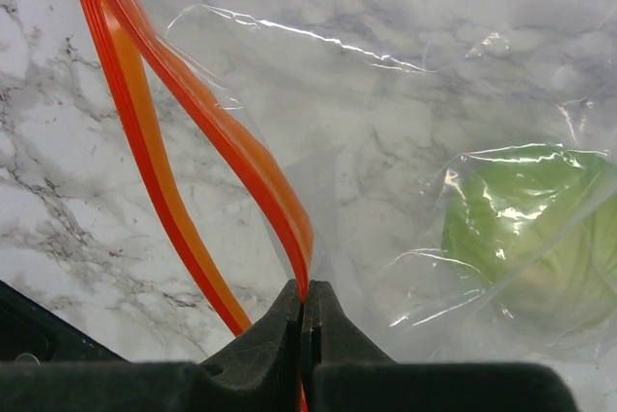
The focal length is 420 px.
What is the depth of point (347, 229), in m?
0.30
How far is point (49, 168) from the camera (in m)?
0.36
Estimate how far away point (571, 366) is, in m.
0.26
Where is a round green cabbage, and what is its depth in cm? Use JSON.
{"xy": [515, 204], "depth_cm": 26.2}
